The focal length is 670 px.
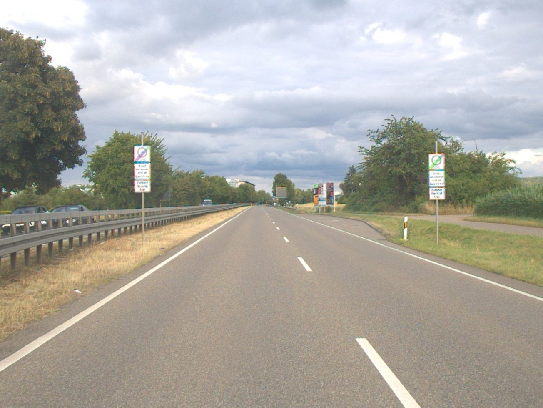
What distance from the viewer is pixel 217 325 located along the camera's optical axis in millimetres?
8513

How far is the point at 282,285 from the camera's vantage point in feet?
42.1

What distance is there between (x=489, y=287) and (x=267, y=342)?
653 cm

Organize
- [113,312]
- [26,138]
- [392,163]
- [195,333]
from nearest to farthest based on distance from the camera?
[195,333] → [113,312] → [26,138] → [392,163]

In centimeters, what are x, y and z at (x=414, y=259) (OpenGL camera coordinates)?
(401, -148, -1869)

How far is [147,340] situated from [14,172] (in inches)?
1674

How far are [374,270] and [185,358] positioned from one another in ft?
31.4

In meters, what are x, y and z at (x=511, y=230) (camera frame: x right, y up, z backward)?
(11.35, -1.19, -31.53)

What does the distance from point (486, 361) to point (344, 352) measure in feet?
4.64

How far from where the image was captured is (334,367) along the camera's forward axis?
631 cm

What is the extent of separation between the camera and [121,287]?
12.2 metres

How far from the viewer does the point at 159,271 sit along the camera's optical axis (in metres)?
15.1

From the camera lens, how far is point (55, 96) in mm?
48860

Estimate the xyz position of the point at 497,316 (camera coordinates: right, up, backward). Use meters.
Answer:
(3.17, -1.49, -9.34)

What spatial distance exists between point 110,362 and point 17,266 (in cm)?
1008

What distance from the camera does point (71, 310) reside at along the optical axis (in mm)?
9692

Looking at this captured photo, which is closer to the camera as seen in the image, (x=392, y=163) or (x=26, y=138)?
(x=26, y=138)

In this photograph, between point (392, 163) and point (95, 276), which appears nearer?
point (95, 276)

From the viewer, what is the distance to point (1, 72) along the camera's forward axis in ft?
153

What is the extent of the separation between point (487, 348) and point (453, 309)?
2723 mm

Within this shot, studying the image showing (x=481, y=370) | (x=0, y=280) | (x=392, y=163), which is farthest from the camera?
(x=392, y=163)

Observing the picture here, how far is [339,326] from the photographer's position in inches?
335

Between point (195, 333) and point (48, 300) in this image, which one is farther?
point (48, 300)
